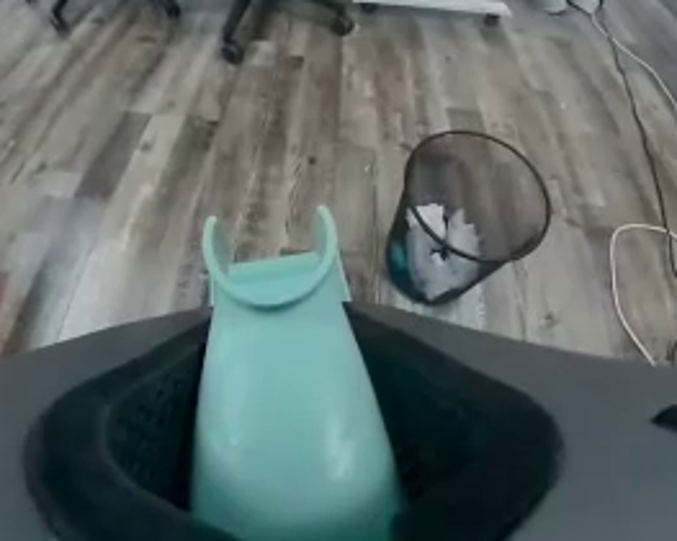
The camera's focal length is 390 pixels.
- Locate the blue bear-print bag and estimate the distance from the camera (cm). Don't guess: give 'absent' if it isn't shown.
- absent
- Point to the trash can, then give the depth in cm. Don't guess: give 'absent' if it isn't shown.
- (472, 212), 79.9 centimeters
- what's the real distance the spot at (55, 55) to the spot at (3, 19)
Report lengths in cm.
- Approx. 49.3 centimeters.
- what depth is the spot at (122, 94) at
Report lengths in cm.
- Approx. 89.9 centimeters.
